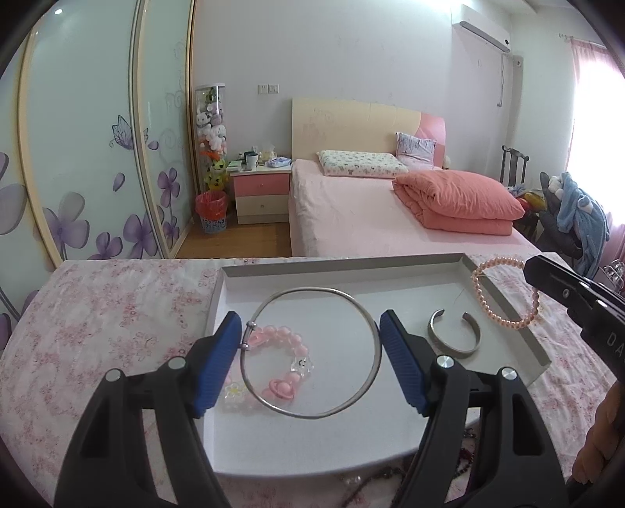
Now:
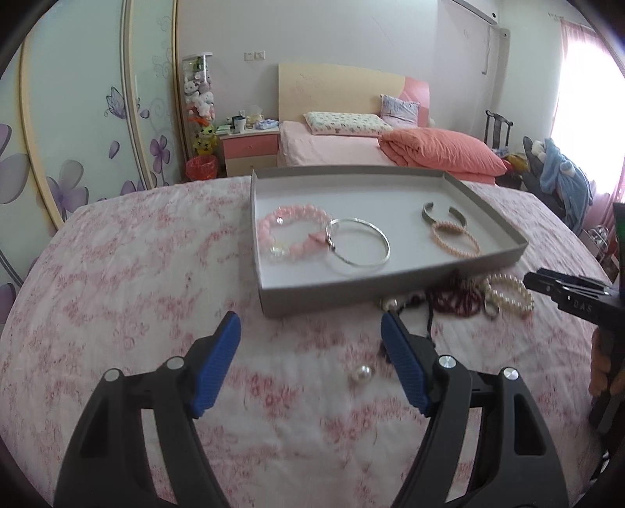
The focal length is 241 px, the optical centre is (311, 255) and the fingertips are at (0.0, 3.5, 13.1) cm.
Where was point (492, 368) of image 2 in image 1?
out of view
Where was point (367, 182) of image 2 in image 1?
[365, 280]
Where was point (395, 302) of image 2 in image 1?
[358, 478]
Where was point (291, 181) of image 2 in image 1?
[272, 278]
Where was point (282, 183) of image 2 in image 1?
[260, 281]
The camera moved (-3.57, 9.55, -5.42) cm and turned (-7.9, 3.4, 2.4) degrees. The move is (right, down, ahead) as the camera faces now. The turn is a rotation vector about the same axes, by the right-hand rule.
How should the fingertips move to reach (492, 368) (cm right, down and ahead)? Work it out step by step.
In image 1: out of view, so can't triangulate
Depth ~ 13.9 cm
Right of the camera ~ 14.9 cm
Down from the camera ~ 9.3 cm
Offset = (right, down, depth) - fingertips = (14.9, 9.3, 13.9) - (0.0, 3.5, 13.1) = (14.9, 5.8, 0.8) cm
Between the fingers? no
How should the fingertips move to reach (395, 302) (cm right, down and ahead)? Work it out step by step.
In image 1: (358, 478)
Lens distortion: too large to triangulate
Depth ~ 18.2 cm
Right of the camera ~ 6.8 cm
Down from the camera ~ 3.8 cm
Offset = (right, down, depth) - fingertips = (6.8, 3.8, 18.2) - (0.0, 3.5, 13.1) = (6.8, 0.3, 5.1) cm
Between the fingers? no
